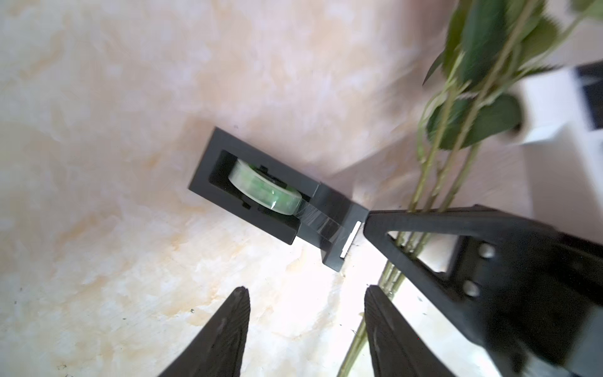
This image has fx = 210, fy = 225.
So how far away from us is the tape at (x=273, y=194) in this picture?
I'd estimate 0.123 metres.
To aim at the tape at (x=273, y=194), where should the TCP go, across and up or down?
Move 0.017 metres to the left and 0.026 metres up to align with the tape at (x=273, y=194).
